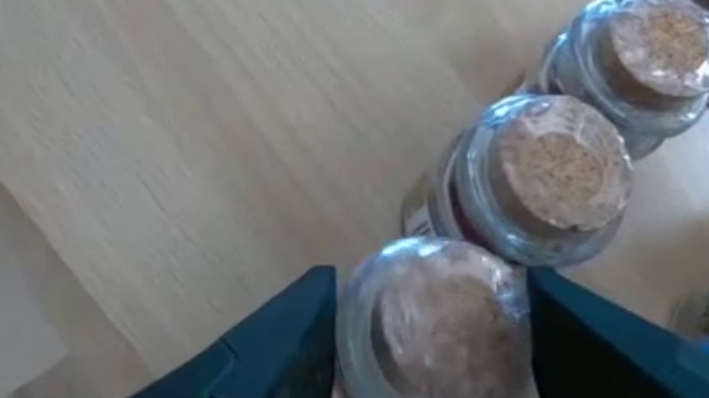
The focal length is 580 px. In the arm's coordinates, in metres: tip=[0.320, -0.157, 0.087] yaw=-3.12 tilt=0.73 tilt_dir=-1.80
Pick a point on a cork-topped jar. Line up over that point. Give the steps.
Cork-topped jar: pixel (443, 336)
Where the gripper would land: (435, 289)
Offset right in the image ~ -0.003 m
Offset up in the image ~ -0.010 m
Image right, in the arm's axes = (cos(yaw), sin(yaw)) = (cos(-3.12), sin(-3.12)) = (-1.000, -0.022)
Image up, in the arm's axes = (-sin(yaw), cos(yaw)) = (0.022, -1.000)
Move = offset right * image right + offset up * image up = -0.003 * (-1.000, -0.022) + (-0.010) * (0.022, -1.000) = (0.003, 0.010) m
New position = tip + move = (0.320, -0.157) + (0.003, 0.010) = (0.323, -0.147) m
Length of the move = sqrt(0.003**2 + 0.010**2) = 0.010 m
Already lined up (within 0.02 m)? 0.010 < 0.02, so yes
